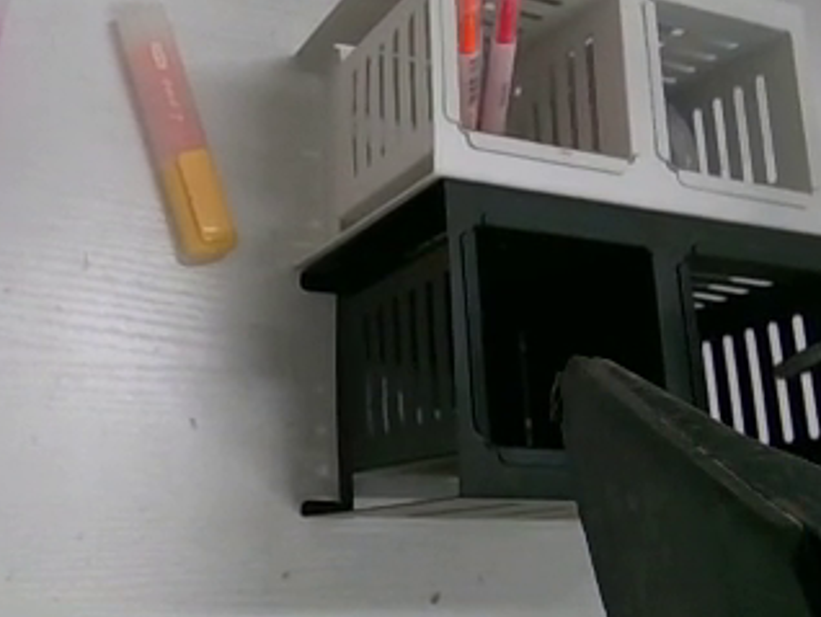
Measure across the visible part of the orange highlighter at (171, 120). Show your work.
True size ≈ 12.1 cm
Opposite edges: (138, 7), (213, 259)
Apparent size = √((213 − 138)² + (259 − 7)²) = 263 px
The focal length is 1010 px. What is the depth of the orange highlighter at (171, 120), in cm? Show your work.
Depth = focal length × true size / apparent size = 1010 × 12.1 / 263 = 46.5 cm
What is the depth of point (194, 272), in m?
0.436
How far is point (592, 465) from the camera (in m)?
0.137
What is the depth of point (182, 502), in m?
0.408
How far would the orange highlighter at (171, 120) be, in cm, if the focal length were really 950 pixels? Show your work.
Depth = focal length × true size / apparent size = 950 × 12.1 / 263 = 43.7 cm
